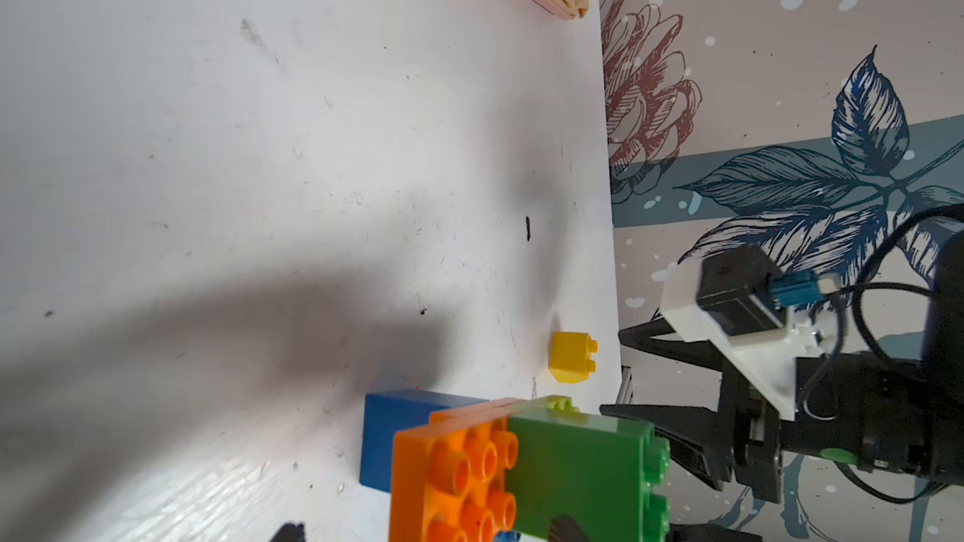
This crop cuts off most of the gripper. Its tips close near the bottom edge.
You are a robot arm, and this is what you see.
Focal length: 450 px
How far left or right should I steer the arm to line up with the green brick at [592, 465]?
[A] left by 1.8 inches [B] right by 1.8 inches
B

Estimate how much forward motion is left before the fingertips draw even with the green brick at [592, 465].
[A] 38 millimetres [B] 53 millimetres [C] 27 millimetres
C

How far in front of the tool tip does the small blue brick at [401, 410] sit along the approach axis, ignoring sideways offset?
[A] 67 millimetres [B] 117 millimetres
A

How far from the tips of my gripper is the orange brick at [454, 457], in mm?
17 millimetres.

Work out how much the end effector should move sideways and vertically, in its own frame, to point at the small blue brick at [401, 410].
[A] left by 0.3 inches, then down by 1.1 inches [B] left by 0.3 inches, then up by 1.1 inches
A

